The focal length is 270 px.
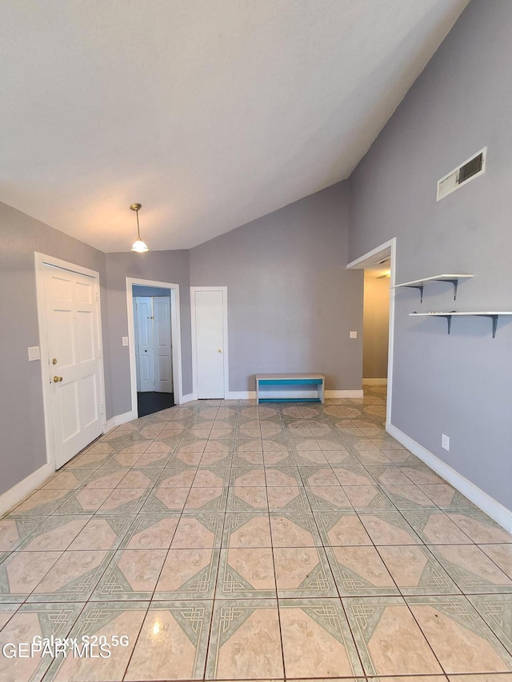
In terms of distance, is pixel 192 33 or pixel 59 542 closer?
pixel 192 33

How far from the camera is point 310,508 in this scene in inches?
79.9

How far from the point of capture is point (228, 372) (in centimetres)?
486

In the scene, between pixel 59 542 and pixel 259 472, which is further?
pixel 259 472

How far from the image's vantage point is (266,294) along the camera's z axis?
4.79 metres

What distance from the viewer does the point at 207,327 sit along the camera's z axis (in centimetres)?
477

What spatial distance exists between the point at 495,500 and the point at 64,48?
3669mm

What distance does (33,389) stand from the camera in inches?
93.0

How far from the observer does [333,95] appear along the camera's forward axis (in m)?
2.33

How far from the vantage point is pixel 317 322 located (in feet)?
15.9

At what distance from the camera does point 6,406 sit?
6.88ft

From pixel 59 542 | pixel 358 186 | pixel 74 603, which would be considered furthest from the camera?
pixel 358 186

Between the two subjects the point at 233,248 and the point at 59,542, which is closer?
the point at 59,542

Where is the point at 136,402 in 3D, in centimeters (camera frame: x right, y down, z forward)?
(-173, 89, 392)

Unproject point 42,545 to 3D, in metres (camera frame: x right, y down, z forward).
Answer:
(-1.37, 1.31, 1.74)

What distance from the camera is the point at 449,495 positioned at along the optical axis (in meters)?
2.17

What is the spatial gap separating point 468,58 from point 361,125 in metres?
1.11

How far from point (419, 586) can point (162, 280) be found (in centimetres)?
421

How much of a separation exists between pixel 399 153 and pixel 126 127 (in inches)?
109

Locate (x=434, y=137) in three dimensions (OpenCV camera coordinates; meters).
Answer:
(1.59, -1.80, 2.41)

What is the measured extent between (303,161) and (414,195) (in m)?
1.32

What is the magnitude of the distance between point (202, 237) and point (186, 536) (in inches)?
154

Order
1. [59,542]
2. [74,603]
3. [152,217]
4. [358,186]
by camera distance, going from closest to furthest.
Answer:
1. [74,603]
2. [59,542]
3. [152,217]
4. [358,186]
